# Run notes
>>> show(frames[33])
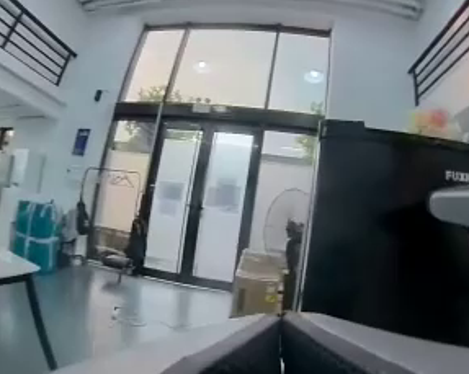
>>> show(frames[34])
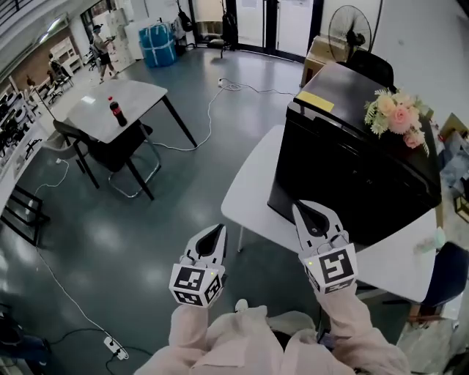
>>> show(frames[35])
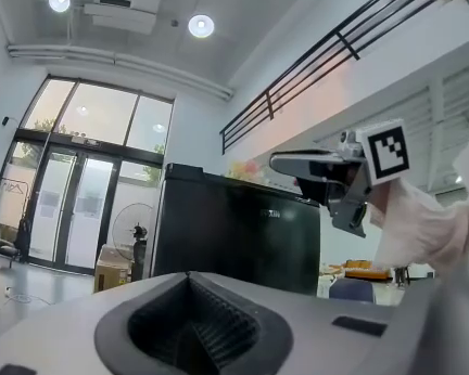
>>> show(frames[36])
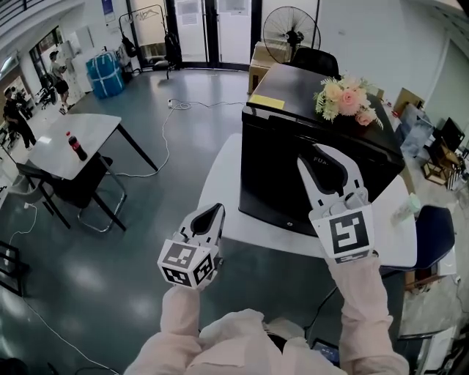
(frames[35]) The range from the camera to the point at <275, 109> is 2.70 metres.
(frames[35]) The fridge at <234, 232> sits 0.32 metres from the camera.
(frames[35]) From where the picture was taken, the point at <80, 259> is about 2.03 metres away.
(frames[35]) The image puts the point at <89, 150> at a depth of 2.49 metres.
